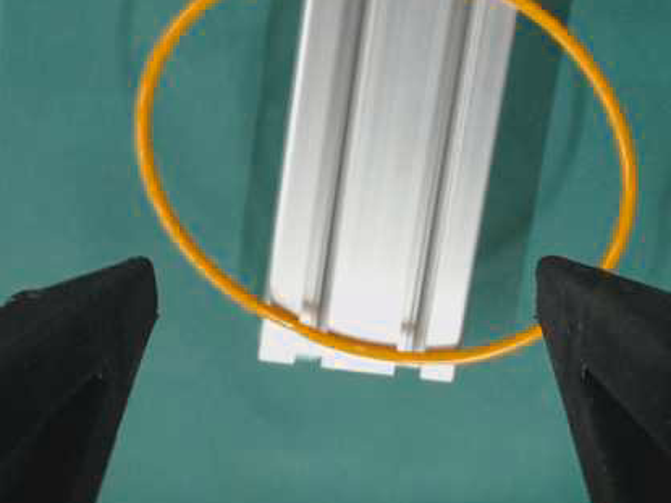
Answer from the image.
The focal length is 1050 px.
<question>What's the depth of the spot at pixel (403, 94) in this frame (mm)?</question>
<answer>294 mm.</answer>
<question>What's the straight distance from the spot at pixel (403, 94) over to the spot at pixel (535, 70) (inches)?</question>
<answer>Close to 2.3 in.</answer>
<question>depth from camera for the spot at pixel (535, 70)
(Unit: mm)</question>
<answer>329 mm.</answer>
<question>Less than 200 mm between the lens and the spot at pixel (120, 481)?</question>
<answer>nope</answer>
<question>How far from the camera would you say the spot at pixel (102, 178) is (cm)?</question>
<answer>Its depth is about 35.1 cm.</answer>
